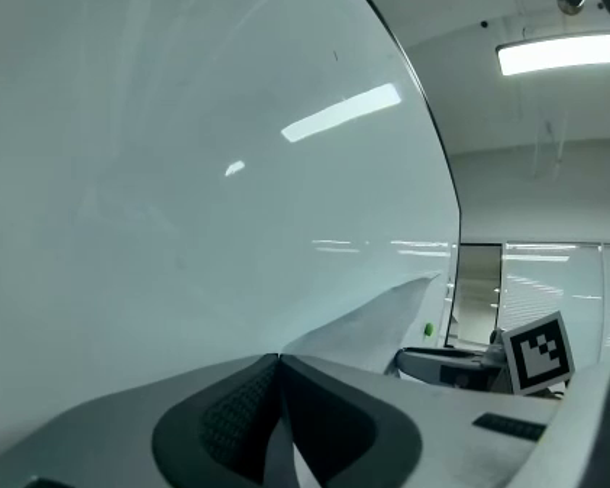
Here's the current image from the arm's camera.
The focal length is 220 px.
Prompt: I want the one farther from the camera, the point at 480,246 or the point at 422,257.
Response: The point at 480,246 lies farther out.

Prompt: Out of the point at 465,236 and the point at 293,194, which one is the farther away?
Response: The farther one is the point at 465,236.

Prompt: Which is nearer in depth, the point at 325,80 or the point at 105,372?
Response: The point at 105,372, I think.

Prompt: what is distance of the point at 205,175 to the camera
Response: Roughly 8.5 centimeters.

Prompt: Can you estimate how far the point at 293,194 is from the point at 422,257?
Response: They're about 28.1 centimeters apart.

